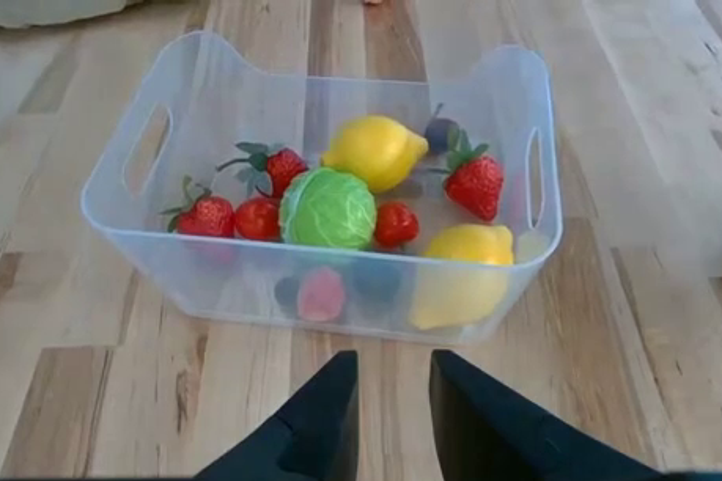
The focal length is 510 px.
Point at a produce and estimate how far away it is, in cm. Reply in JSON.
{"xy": [376, 151], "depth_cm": 28.0}
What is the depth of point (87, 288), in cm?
28.6
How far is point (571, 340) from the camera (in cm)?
25.8
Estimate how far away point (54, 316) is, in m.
0.277
